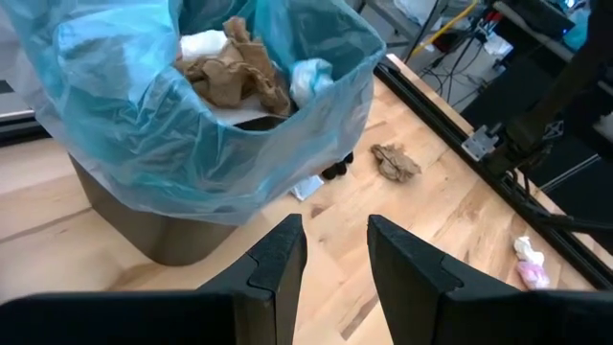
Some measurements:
What forward distance along the gripper's pointing direction separates the fingertips from the brown scrap located at (398,168)? Answer in meters. -> 0.411 meters
how much left or right till im lined up with the brown scrap located at (398,168)
Answer in meters. -> 0.143 meters to the right
